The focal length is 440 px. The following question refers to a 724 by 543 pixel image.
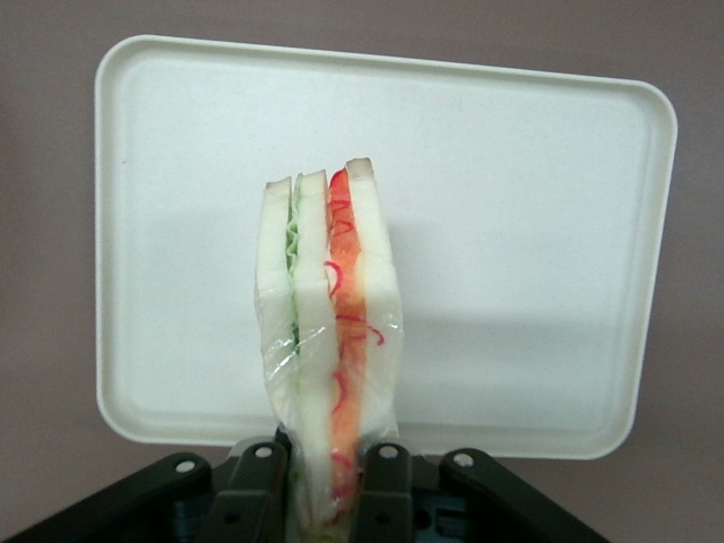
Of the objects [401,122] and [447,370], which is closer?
[401,122]

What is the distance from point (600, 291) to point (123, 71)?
354mm

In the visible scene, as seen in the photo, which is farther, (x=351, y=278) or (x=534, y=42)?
(x=534, y=42)

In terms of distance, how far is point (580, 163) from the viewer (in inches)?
11.82

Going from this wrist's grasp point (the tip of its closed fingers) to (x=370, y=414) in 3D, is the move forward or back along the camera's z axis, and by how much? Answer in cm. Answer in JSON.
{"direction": "back", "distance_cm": 3.9}

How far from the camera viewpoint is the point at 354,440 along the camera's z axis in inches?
4.77

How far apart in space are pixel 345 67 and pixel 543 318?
0.22 metres

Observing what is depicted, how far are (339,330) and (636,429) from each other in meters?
0.31

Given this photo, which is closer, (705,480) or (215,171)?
(215,171)

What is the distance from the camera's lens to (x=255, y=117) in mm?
288

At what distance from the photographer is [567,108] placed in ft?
0.97

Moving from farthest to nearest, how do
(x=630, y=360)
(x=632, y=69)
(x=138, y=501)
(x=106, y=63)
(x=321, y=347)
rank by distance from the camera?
1. (x=630, y=360)
2. (x=632, y=69)
3. (x=106, y=63)
4. (x=321, y=347)
5. (x=138, y=501)

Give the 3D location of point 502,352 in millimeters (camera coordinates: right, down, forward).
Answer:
(99, 54, 316)

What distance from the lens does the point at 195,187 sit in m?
0.29

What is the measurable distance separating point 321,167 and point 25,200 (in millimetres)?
199

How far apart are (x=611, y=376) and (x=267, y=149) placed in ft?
0.96

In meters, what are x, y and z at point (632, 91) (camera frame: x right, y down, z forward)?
(0.180, -0.125, 0.292)

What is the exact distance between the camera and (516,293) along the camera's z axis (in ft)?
1.02

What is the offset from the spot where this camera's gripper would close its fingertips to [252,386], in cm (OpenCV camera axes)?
(-6.7, 2.5, 14.7)

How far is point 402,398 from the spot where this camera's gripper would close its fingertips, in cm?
16.2

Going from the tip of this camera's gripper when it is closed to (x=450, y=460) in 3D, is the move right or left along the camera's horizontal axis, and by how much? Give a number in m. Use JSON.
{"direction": "right", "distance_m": 0.034}

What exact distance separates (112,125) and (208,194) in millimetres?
74

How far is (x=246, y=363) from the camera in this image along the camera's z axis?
0.31 m

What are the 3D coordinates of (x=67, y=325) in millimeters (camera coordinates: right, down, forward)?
(-206, 33, 302)

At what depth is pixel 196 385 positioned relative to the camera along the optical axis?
1.012ft

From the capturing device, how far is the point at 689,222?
311 millimetres

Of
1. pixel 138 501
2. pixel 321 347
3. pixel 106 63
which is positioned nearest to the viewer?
pixel 138 501
